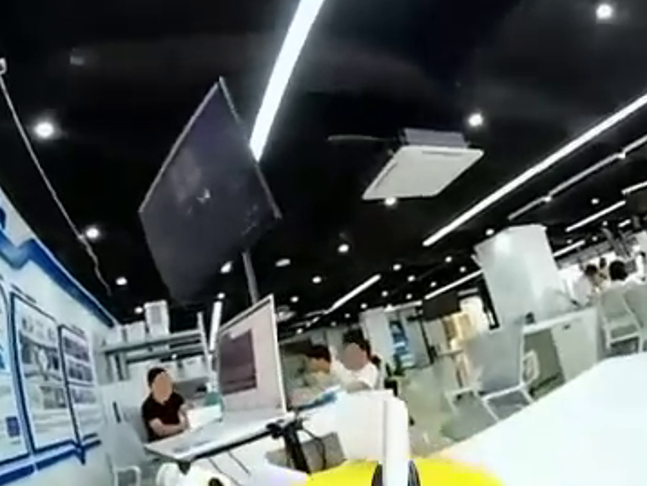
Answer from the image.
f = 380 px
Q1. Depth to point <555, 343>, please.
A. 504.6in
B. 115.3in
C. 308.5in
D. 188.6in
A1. B

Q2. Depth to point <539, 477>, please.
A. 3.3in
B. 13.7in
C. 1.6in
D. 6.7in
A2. B

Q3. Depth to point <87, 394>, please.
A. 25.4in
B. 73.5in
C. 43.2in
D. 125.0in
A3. D

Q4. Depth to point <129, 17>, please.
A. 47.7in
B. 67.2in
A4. B

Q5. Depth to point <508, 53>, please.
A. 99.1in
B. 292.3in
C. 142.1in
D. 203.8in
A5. A

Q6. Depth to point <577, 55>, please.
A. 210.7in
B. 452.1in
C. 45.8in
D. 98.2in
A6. D

